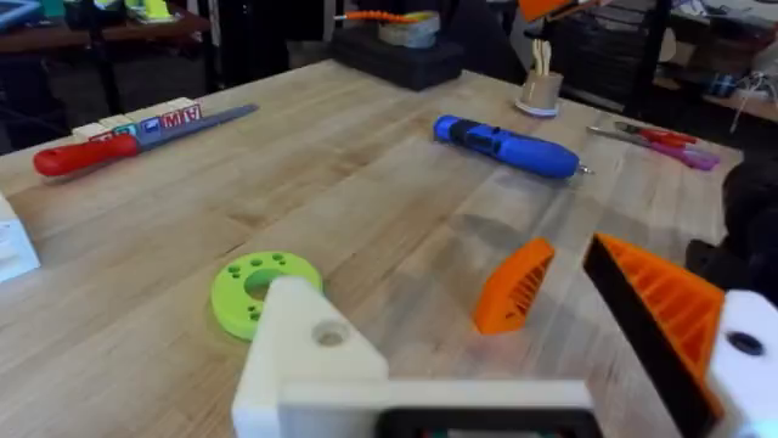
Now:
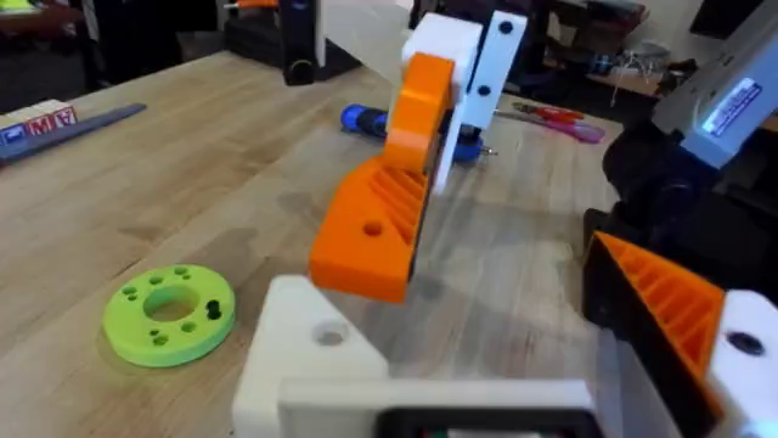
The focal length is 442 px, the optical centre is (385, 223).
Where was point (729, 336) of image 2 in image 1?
on the gripper
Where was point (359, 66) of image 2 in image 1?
[455, 78]
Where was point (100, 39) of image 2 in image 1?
[221, 45]
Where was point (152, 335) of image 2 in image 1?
[249, 310]
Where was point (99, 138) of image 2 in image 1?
[217, 132]
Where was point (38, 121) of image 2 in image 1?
[171, 115]
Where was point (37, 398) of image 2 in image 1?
[153, 351]
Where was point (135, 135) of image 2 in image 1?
[247, 132]
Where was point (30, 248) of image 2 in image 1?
[157, 224]
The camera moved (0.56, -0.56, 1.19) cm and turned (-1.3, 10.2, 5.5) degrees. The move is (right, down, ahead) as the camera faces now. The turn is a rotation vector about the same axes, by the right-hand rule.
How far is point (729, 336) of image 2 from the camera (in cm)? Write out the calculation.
Same point in image 1: it moves with the camera, so can't triangulate
Depth by eye: about 11.3 cm
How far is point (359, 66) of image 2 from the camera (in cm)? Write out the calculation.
Same point in image 1: (455, 78)
Lens distortion: small
Without the rotation = (455, 78) rotated by (1.3, -10.2, -5.5) degrees = (361, 66)
Shift in x = 361 - 359 = 2 px, too small to triangulate
Depth by eye: about 91.6 cm
